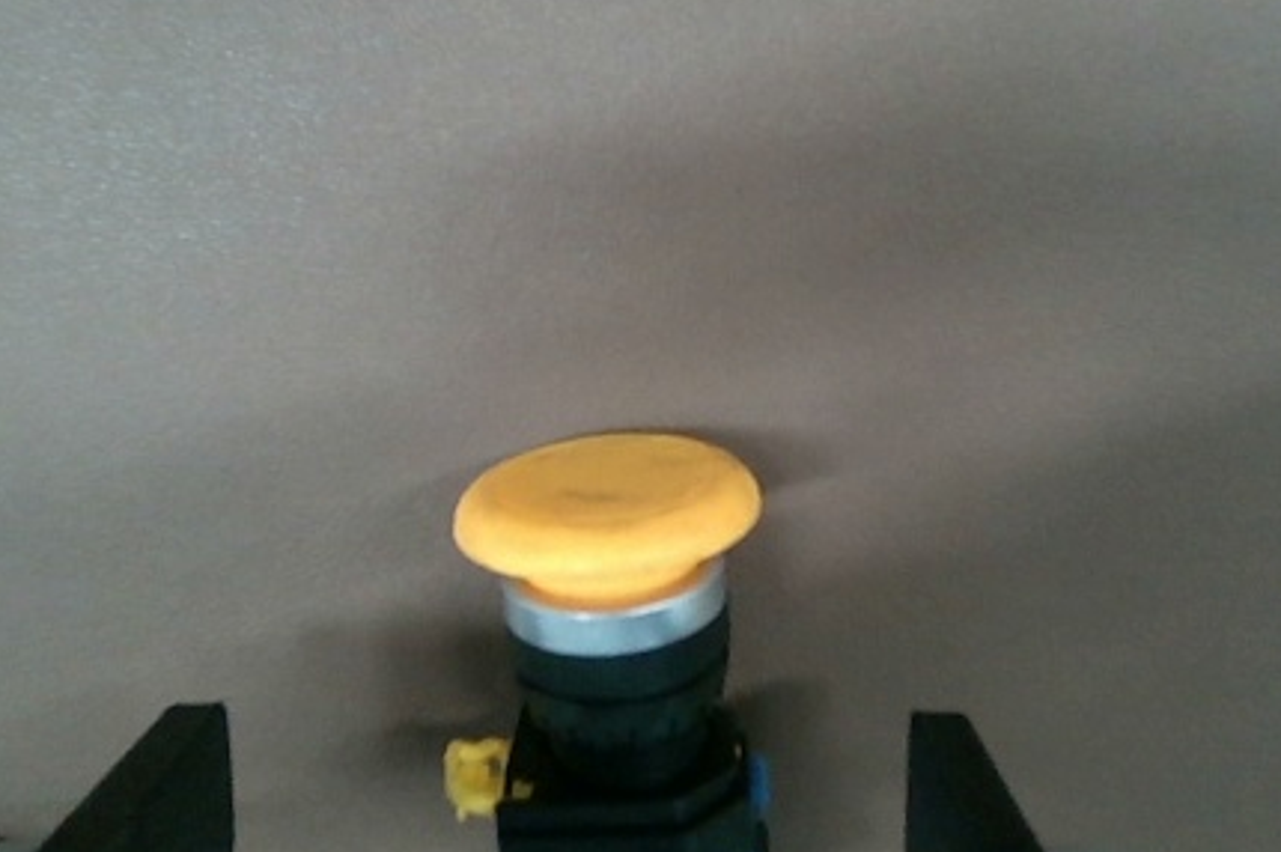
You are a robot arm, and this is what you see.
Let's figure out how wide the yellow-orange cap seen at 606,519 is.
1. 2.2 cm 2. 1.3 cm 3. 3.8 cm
3
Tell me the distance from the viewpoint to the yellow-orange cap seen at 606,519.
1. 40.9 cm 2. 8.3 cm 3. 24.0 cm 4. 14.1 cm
4
